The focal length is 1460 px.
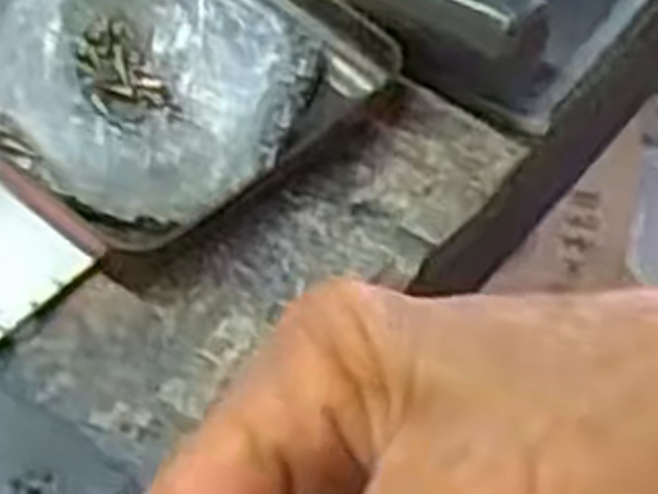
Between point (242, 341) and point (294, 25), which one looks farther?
point (294, 25)

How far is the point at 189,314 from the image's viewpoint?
32.6 centimetres

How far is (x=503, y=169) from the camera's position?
365 millimetres

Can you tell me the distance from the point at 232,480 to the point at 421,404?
0.03m

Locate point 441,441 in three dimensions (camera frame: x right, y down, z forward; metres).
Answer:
(0.016, 0.028, 0.215)

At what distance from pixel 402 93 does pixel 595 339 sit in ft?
0.55

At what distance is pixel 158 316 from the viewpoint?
324 mm

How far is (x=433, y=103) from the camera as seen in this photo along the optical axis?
14.82 inches

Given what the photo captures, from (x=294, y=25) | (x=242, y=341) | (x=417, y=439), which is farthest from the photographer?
(x=294, y=25)

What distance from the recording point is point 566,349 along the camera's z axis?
0.722 feet

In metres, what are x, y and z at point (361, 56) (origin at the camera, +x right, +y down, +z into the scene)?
(0.008, -0.049, 0.375)

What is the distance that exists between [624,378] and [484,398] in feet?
0.07

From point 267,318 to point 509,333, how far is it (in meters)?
0.11

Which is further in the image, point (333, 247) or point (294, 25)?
point (294, 25)

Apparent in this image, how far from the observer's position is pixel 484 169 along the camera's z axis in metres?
0.36

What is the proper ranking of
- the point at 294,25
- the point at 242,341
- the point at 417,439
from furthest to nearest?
1. the point at 294,25
2. the point at 242,341
3. the point at 417,439

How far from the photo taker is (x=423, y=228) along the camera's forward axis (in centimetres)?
34.9

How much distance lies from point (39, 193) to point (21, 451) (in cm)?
7.2

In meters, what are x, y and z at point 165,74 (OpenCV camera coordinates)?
(-0.041, -0.043, 0.364)

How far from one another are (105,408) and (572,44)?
16.1cm

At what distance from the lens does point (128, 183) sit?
0.32m

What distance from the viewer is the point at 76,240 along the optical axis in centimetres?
33.1
